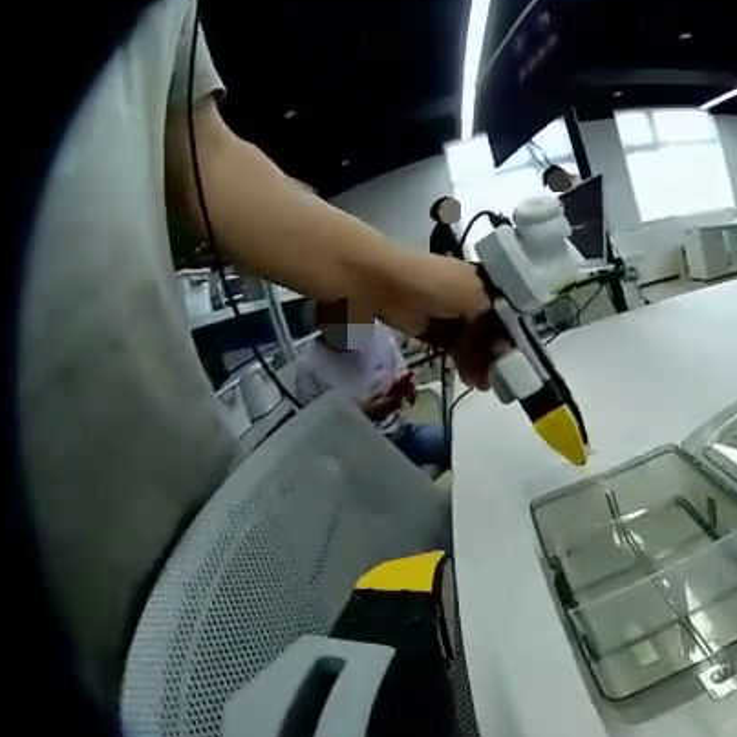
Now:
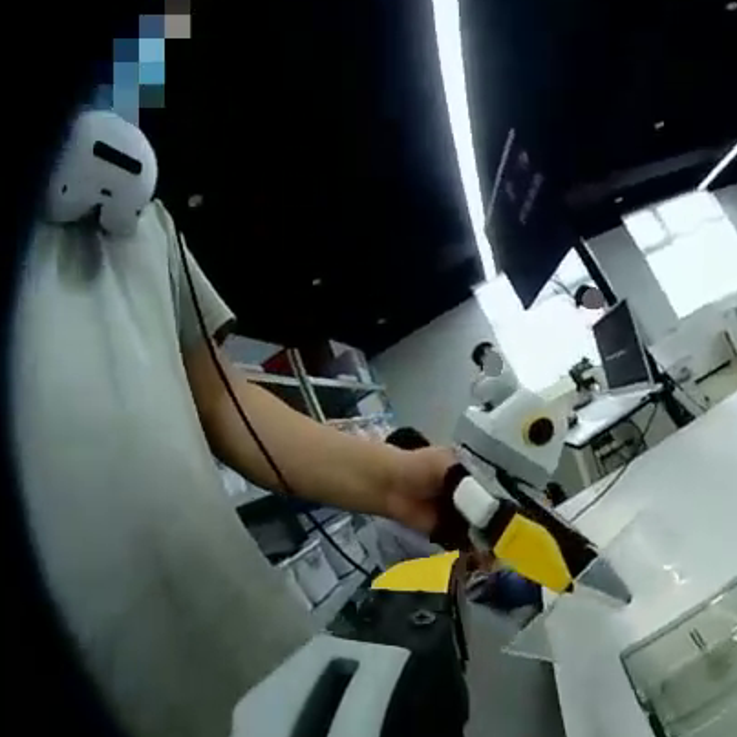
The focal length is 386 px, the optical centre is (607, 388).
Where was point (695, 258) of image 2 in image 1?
[675, 171]
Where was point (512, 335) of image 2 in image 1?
[473, 194]
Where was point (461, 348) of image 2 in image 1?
[419, 201]
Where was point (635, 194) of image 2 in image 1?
[635, 94]
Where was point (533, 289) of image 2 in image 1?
[510, 147]
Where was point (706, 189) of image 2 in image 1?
[708, 110]
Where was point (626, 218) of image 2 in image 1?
[618, 113]
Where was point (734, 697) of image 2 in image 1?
[640, 573]
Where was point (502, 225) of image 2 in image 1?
[498, 79]
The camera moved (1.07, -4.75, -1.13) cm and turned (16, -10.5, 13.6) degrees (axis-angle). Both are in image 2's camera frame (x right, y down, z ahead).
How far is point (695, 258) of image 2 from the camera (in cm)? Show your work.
In image 1: (675, 171)
Lens distortion: too large to triangulate
Depth by eye ≈ 494.4 cm
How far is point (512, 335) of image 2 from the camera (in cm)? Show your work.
In image 1: (473, 194)
Lens distortion: too large to triangulate
Depth by eye ≈ 433.3 cm
